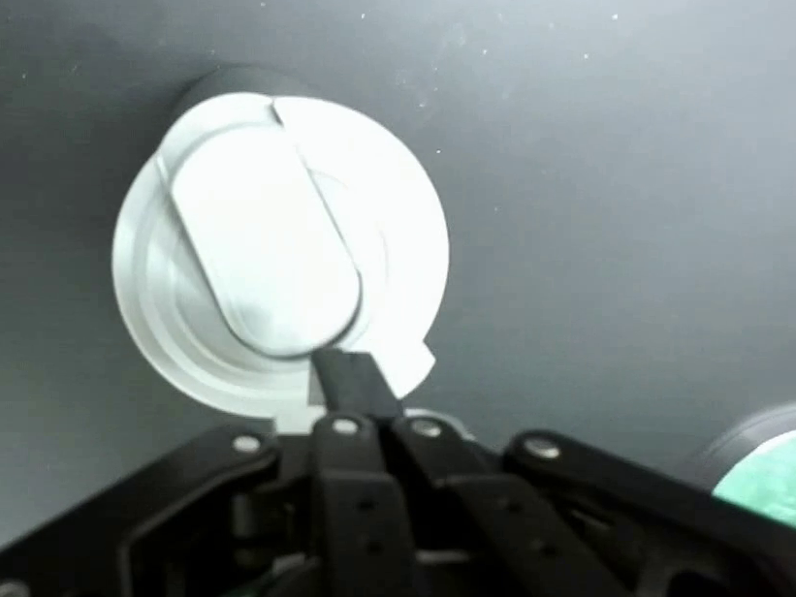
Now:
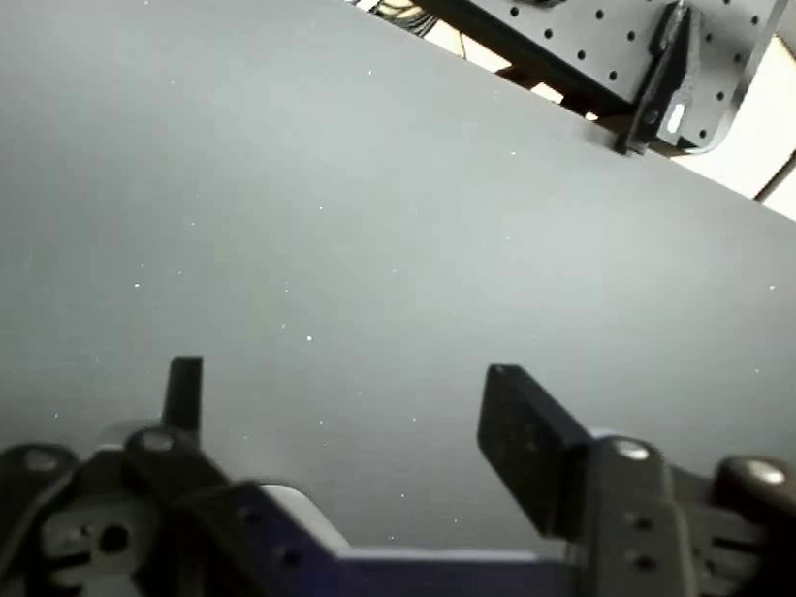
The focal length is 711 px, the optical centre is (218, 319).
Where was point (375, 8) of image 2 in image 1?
out of view
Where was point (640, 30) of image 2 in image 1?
out of view
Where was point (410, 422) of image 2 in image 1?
[474, 51]
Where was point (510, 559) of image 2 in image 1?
on the gripper
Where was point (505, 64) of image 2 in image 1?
out of view
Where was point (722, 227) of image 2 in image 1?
out of view
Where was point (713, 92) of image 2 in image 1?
out of view
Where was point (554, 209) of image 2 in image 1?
out of view
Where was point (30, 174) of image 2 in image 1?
out of view
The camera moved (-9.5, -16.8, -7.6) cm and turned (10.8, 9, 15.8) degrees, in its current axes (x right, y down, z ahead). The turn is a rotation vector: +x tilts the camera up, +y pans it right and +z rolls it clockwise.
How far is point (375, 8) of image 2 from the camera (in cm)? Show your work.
In image 1: out of view, so can't triangulate
Depth ≈ 49.9 cm
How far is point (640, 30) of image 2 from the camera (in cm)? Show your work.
In image 1: out of view, so can't triangulate
Depth ≈ 50.5 cm
